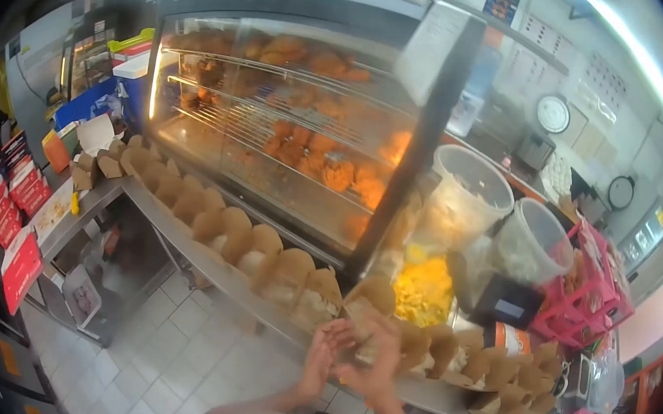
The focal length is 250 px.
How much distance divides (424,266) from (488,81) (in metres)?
1.562

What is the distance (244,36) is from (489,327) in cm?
98.0

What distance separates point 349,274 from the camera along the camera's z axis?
51.2 cm

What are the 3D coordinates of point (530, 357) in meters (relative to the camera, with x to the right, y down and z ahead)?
(0.544, 0.400, 0.414)

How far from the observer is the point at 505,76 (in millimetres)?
1310

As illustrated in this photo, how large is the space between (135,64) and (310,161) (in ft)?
2.749

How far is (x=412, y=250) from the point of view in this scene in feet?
2.275

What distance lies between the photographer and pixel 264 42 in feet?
1.574

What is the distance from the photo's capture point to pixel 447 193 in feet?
2.317

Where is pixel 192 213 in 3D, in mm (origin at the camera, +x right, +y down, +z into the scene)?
(-348, 15, 554)

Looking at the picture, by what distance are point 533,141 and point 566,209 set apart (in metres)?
0.588

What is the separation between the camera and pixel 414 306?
604 mm

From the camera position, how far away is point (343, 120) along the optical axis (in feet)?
1.948

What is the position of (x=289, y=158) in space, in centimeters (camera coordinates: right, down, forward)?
(-10.1, -11.6, 58.5)

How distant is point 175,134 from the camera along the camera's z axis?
67.1cm

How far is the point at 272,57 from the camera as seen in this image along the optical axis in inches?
18.17

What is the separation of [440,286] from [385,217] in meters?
0.340

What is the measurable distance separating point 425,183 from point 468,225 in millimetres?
187

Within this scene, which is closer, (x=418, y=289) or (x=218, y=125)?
(x=418, y=289)
